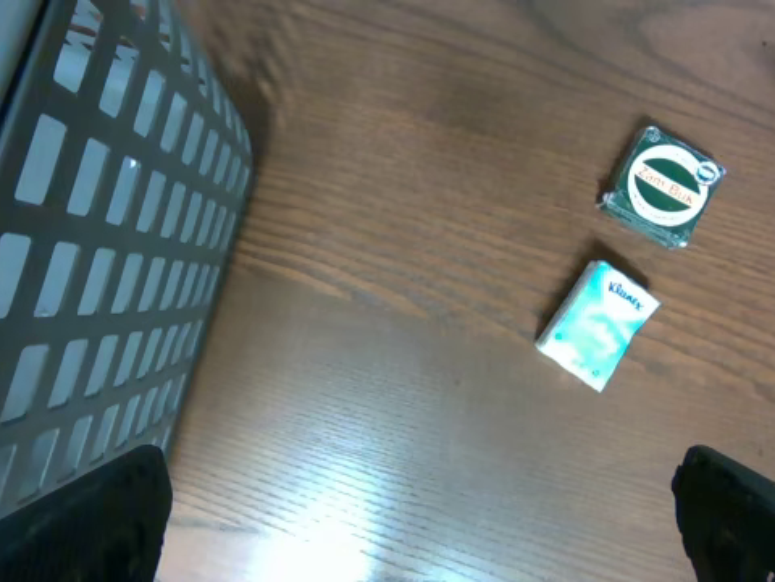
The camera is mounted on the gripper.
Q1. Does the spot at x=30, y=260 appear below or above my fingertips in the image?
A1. above

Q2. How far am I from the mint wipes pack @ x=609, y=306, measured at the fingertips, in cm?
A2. 28.4 centimetres

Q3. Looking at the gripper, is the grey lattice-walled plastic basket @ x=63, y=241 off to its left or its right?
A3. left

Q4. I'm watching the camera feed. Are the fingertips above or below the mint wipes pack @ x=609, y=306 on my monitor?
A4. below

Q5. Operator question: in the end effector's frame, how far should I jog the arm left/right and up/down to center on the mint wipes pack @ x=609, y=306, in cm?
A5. 12.7 centimetres to the right / 9.0 centimetres down

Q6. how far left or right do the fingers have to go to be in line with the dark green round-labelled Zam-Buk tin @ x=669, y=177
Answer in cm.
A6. 17.3 centimetres to the right

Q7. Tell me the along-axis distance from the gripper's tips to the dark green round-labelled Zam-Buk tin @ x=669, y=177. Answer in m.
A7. 0.286 metres

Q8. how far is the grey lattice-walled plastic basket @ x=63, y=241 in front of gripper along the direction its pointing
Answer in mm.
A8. 95 millimetres

